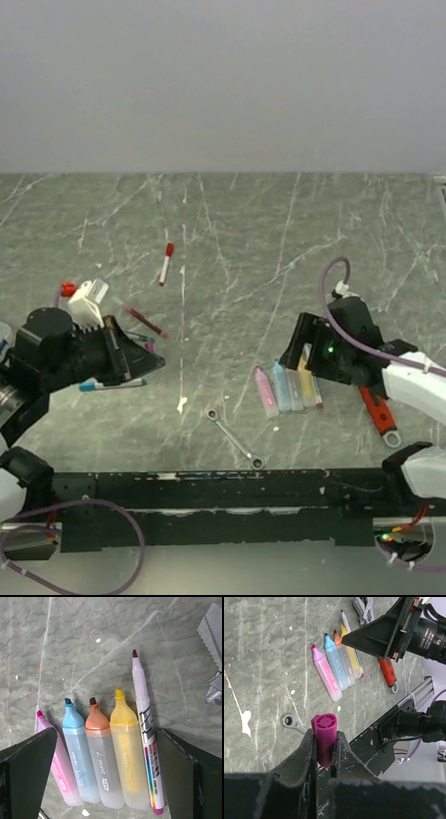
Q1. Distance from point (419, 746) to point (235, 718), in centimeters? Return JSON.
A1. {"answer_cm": 57.3}

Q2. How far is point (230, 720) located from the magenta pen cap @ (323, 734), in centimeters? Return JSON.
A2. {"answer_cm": 19.2}

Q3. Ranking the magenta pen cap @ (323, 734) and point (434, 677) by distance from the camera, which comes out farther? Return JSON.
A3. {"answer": "point (434, 677)"}

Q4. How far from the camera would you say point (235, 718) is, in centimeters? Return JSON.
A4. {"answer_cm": 27.0}

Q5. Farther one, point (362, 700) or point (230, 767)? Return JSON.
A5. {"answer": "point (362, 700)"}

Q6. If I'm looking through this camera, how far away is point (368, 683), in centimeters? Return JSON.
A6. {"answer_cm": 48.3}

